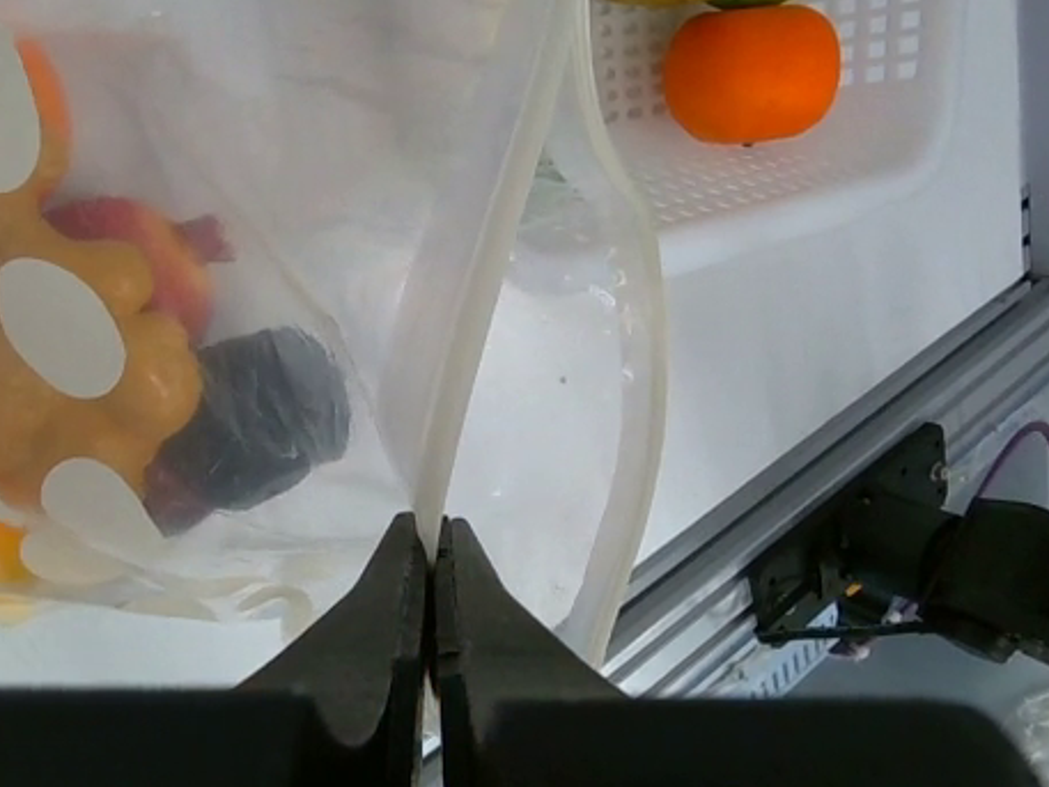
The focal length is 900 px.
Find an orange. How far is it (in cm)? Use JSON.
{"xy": [749, 69], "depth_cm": 37.2}
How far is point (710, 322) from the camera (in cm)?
49.4
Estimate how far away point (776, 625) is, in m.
0.573
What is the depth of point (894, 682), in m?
0.684
